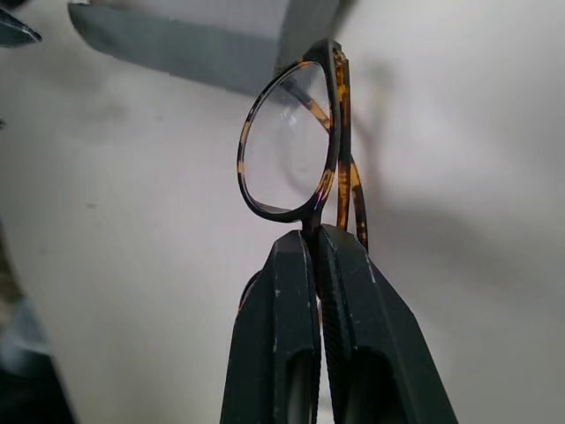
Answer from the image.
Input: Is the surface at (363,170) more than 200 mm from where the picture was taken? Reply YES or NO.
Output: NO.
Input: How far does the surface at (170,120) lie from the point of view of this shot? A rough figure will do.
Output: 20 cm.
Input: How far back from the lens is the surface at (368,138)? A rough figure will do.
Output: 14 cm.
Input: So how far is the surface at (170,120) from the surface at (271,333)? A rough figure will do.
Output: 17 cm.
